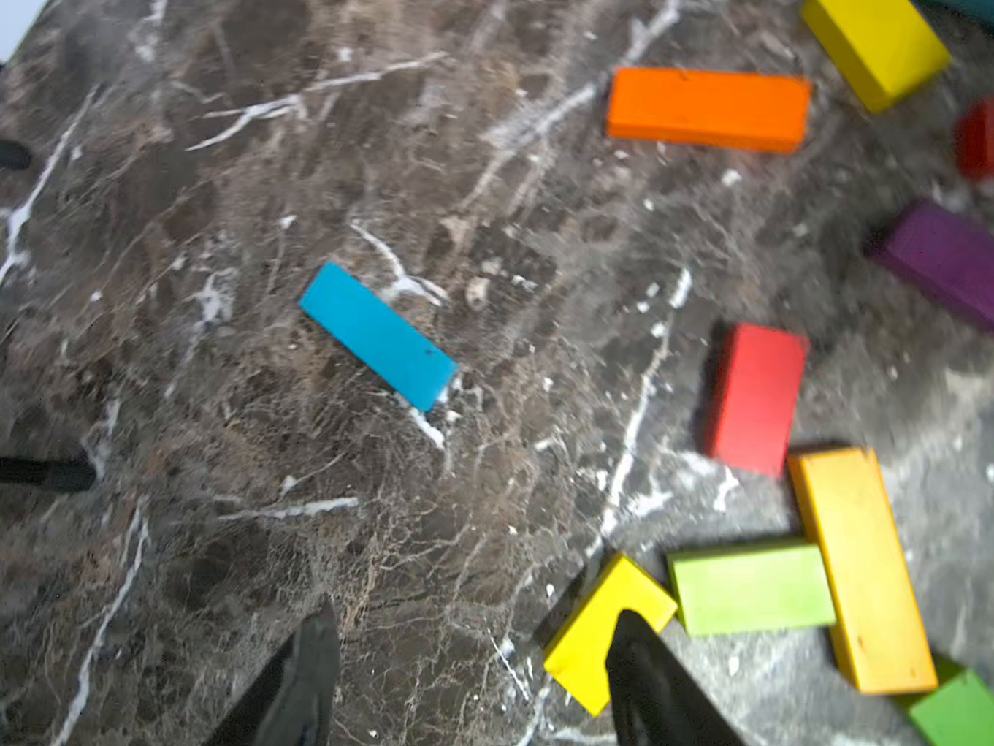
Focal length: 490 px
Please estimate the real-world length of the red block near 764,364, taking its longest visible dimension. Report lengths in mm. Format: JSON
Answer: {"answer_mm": 60}
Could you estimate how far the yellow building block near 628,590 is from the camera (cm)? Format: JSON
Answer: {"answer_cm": 22.1}
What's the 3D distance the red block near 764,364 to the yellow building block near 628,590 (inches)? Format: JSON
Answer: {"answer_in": 4.4}
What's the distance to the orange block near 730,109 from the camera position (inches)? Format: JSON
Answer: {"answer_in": 9.3}
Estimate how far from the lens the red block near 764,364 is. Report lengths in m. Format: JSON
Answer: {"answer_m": 0.220}
